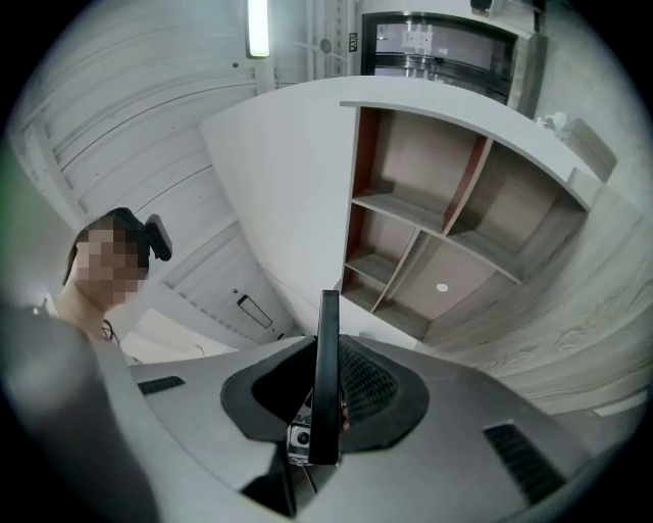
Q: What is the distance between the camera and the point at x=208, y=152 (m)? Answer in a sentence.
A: I'd estimate 1.100 m.
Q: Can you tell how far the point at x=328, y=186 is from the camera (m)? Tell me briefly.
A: 0.657 m.
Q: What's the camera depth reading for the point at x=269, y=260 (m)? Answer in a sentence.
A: It's about 1.875 m away.
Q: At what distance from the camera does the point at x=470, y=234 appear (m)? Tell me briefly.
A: 0.349 m from the camera.
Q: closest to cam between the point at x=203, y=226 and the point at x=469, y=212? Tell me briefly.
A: The point at x=469, y=212, by the look of it.
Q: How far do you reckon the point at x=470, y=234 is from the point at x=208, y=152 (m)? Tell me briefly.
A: approx 2.006 m
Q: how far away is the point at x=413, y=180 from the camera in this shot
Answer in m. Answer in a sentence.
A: The depth is 0.424 m.
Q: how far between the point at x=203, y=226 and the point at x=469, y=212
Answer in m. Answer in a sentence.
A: I get 2.077 m.
